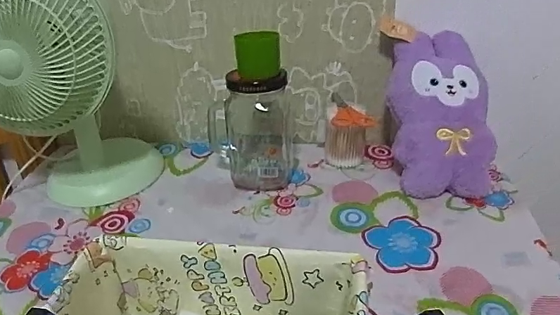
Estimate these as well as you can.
To grasp the small cotton-swab jar, the gripper must open about 0.059 m.
Depth comparison of the purple plush bunny and the green desk fan: the farther is the purple plush bunny.
From where the picture was taken, the floral tablecloth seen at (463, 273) is about 0.375 m away.
